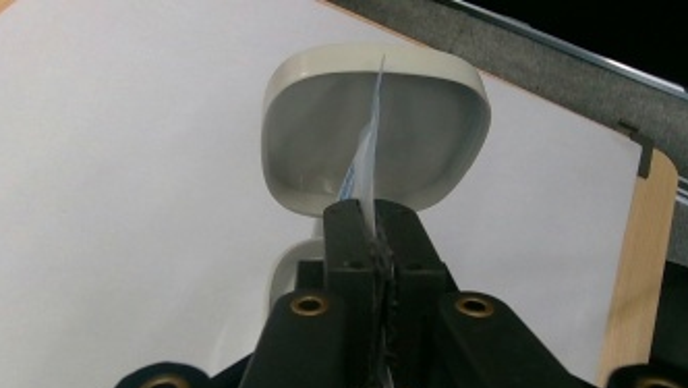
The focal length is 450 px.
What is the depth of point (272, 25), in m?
0.376
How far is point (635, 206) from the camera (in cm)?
35.0
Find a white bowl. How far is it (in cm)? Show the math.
Position in the image: (311, 135)
Endpoints: (262, 130), (488, 130)
Size in the image = 488 - 262 = 226 px
Actual size: about 7.4 cm
Distance from the camera = focal length * actual size / size in the image = 450 * 7.4 / 226 = 14.7 cm
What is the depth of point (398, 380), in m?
0.090
